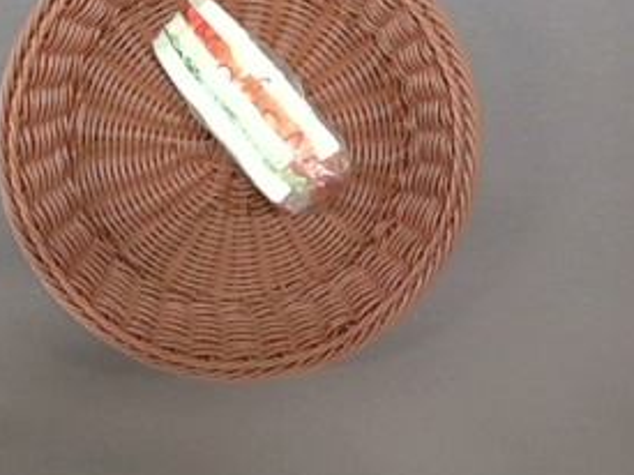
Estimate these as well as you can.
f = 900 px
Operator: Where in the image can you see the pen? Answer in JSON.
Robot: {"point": null}
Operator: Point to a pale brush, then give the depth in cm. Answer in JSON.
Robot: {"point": null, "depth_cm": null}
Operator: Give the pixel coordinates of the round reddish-brown basket. Answer in JSON.
Robot: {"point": [93, 229]}
Operator: Is there a sandwich in this image? Answer in JSON.
Robot: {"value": true}
